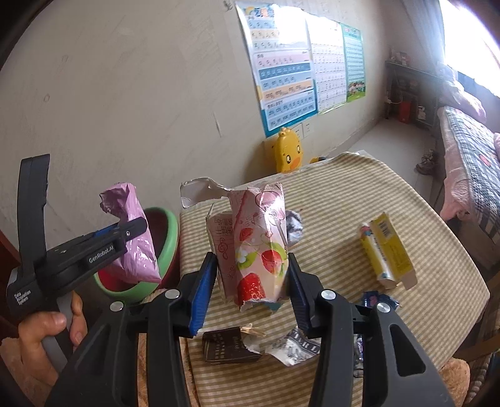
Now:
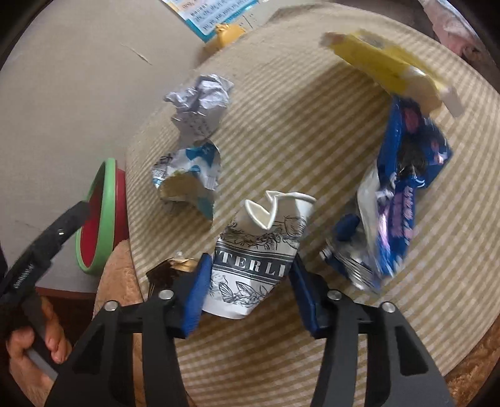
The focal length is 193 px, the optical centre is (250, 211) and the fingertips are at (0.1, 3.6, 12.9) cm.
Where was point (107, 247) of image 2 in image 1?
[149, 287]
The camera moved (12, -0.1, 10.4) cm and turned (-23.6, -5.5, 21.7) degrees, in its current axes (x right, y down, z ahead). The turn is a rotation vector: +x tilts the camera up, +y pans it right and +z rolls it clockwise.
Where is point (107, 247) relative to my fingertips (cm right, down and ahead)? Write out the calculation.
Match in image 1: (149, 287)
Lens distortion: too large to triangulate
Depth by eye ≈ 24.2 cm
Right of the camera ≈ -23.0 cm
Down from the camera ≈ 5.7 cm
Offset = (right, down, depth) - fingertips = (-23.0, 5.7, 24.2) - (0.1, 3.6, 12.9) = (-23.1, 2.1, 11.3) cm
Is that point where the fingertips would close? no
